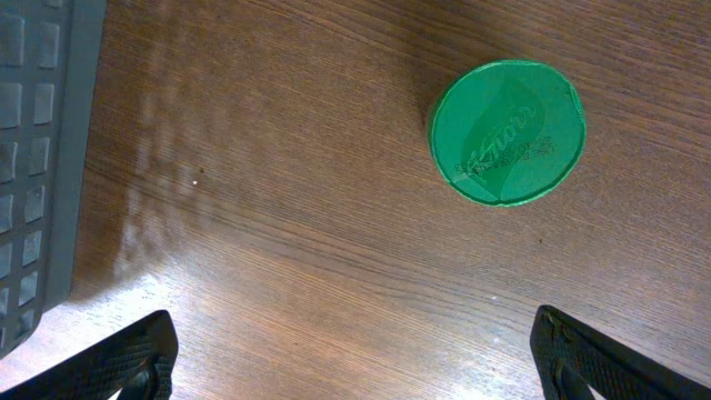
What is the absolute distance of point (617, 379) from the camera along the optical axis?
0.214 feet

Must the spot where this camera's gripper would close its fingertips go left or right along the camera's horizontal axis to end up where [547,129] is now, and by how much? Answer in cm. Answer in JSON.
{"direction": "right", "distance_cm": 8.4}

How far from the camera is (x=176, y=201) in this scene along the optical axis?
29.2 cm

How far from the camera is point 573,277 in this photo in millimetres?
254

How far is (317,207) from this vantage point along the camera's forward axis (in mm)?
273

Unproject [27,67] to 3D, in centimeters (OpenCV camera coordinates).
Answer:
(-19.4, -7.9, 21.0)

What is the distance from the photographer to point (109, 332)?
0.341 m

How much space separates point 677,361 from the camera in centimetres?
25.8

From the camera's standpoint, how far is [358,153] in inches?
10.14

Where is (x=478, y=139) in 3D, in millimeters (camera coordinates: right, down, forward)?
(55, -28, 161)

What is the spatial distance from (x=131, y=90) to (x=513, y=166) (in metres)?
0.276

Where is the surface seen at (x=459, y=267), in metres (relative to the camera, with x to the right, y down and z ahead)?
(0.076, 0.049, 0.267)

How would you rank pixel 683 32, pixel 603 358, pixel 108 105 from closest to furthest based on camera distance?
pixel 603 358, pixel 683 32, pixel 108 105

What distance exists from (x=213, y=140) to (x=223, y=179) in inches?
1.19

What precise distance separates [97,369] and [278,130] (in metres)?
0.212

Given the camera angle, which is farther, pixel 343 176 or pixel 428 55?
pixel 343 176

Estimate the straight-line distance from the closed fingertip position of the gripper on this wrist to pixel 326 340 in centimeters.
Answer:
22.5

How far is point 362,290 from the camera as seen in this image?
28.4cm

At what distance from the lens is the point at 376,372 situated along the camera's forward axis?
0.303 metres

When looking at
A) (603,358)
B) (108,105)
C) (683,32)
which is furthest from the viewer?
(108,105)

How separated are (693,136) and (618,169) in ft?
0.146

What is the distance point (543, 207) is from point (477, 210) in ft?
0.145

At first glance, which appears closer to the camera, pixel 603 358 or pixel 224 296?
pixel 603 358

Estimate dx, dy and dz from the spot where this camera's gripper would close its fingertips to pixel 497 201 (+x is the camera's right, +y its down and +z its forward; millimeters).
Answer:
(66, -33, 72)

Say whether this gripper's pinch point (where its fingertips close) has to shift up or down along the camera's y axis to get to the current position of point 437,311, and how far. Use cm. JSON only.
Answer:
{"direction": "down", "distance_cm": 5.2}

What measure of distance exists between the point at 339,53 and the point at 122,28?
164 millimetres

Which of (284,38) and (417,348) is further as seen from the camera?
(417,348)
